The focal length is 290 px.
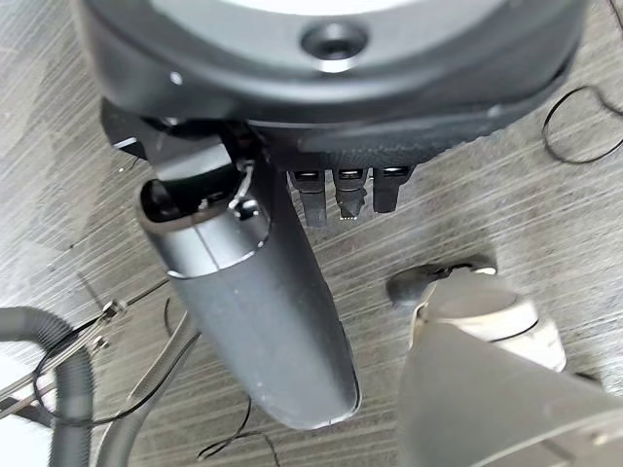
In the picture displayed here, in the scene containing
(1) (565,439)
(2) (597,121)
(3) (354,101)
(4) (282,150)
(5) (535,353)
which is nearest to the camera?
(3) (354,101)

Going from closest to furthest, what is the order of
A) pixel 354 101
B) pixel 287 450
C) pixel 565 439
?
pixel 354 101, pixel 565 439, pixel 287 450

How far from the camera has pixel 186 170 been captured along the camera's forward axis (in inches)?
2.46

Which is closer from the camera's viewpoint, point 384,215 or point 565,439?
point 565,439

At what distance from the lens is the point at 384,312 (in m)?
0.583

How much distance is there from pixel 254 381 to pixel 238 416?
2.481ft

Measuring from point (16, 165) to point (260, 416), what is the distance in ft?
3.946

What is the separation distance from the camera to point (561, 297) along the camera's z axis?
0.486 m

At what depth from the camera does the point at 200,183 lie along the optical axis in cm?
6.5

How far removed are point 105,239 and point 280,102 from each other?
1006 millimetres

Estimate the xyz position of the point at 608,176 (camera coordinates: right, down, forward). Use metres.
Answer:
(0.472, -0.106, 0.458)

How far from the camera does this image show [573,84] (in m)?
0.469

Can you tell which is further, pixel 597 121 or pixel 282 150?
pixel 597 121

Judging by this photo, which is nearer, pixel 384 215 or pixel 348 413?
pixel 348 413

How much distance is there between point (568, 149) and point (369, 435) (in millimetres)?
641

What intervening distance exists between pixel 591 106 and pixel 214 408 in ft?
3.206

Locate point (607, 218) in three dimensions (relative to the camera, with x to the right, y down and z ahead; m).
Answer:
(0.472, -0.040, 0.460)

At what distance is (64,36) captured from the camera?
92.7 cm

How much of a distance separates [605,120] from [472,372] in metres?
0.550

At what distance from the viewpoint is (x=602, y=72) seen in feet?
1.490

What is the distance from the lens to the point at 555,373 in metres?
0.140

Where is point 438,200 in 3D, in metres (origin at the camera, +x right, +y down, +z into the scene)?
(0.237, -0.079, 0.542)

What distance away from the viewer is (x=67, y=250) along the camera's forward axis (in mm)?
923
